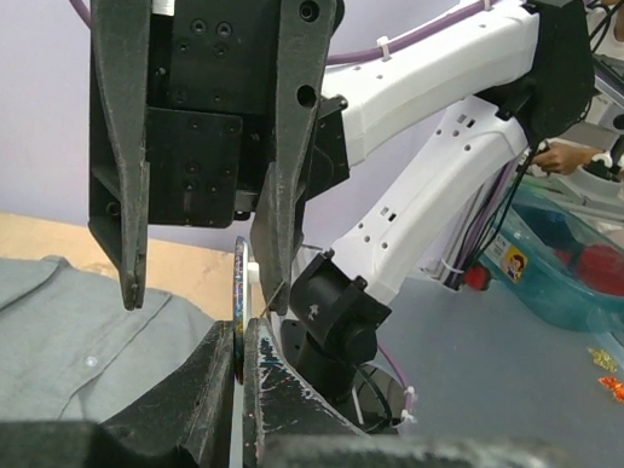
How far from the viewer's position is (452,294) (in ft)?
2.66

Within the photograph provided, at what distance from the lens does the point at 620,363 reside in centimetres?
76.7

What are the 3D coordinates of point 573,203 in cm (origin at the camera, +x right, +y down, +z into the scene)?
(63.0, -7.3, 130.9)

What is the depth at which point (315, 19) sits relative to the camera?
19.7 centimetres

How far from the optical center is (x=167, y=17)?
0.20 m

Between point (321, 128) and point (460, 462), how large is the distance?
1.001 ft

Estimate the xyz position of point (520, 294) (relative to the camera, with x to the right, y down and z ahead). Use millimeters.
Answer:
(322, 94, 833)

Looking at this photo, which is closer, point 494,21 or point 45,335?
point 494,21

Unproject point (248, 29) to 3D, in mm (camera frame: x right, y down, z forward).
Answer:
(-25, -80, 202)

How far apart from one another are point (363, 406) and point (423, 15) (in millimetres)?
463

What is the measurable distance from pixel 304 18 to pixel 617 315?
0.79 metres

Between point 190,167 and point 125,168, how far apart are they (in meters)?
0.05

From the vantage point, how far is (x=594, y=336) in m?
0.81

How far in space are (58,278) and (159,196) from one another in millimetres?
441

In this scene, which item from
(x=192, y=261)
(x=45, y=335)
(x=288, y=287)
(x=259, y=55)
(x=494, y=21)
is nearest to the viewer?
(x=288, y=287)

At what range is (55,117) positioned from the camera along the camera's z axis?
0.65 metres

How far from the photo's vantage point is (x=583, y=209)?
131.1 cm

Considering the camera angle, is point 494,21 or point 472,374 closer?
point 494,21

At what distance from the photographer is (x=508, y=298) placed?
84.8cm

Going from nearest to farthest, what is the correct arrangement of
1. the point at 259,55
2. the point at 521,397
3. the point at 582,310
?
the point at 259,55, the point at 521,397, the point at 582,310

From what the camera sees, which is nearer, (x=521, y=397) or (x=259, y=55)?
(x=259, y=55)

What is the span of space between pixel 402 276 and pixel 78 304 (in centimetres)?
35.1

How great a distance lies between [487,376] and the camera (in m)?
0.66
